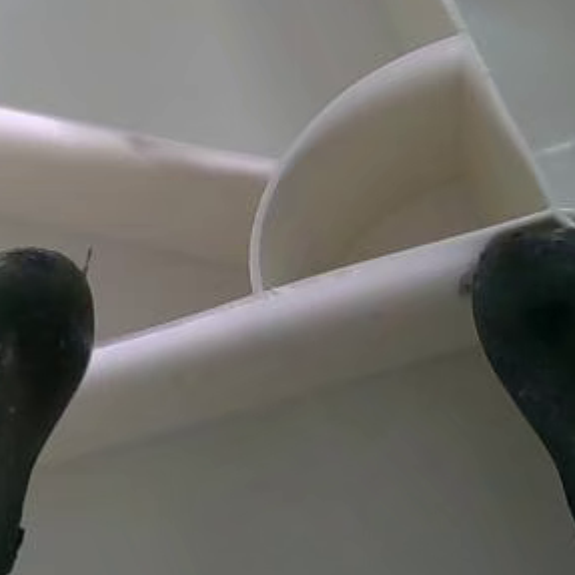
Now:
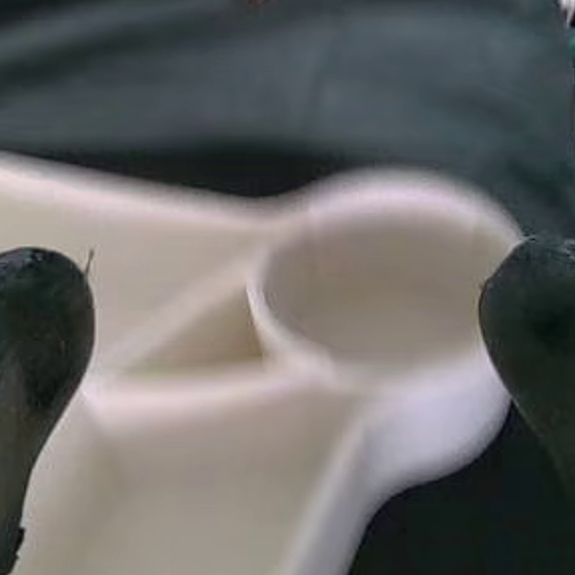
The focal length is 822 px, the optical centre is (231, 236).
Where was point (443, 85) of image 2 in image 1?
out of view
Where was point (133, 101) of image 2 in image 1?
out of view
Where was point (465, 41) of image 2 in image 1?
out of view
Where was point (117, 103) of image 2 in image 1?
out of view
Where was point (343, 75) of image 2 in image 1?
out of view
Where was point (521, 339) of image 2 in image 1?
on the gripper
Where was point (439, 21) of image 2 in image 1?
out of view
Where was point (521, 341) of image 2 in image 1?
on the gripper
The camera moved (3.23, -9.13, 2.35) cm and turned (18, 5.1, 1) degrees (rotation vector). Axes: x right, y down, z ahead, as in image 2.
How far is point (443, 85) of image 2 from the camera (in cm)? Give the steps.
In image 1: out of view, so can't triangulate
Estimated depth ~ 27.3 cm
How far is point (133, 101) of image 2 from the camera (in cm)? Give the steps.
In image 1: out of view, so can't triangulate
Estimated depth ~ 29.6 cm
